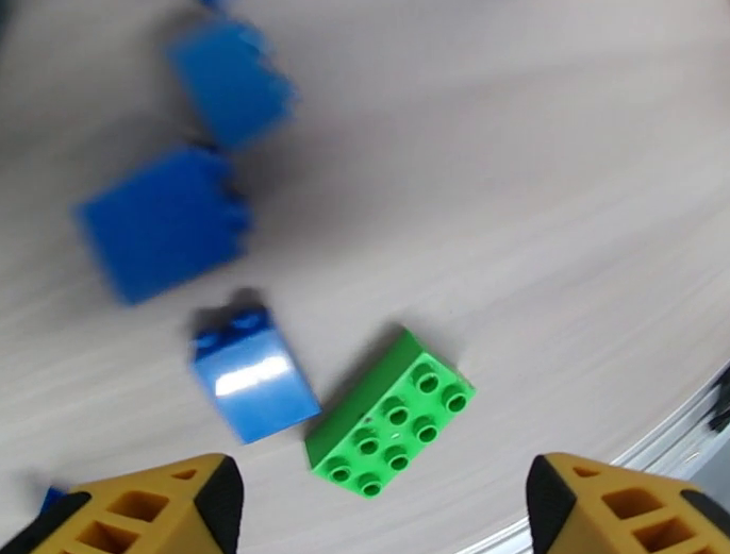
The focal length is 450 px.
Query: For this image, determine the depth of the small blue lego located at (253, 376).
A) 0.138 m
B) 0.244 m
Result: A)
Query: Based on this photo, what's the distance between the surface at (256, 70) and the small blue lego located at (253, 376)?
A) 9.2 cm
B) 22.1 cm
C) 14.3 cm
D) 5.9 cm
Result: A)
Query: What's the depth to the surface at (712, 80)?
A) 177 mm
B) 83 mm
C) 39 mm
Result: A)
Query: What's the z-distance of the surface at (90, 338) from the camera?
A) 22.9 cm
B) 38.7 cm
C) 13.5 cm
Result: C)
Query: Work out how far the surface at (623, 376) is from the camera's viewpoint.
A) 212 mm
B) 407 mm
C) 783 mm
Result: A)
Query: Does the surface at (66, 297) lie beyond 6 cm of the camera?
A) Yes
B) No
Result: A)
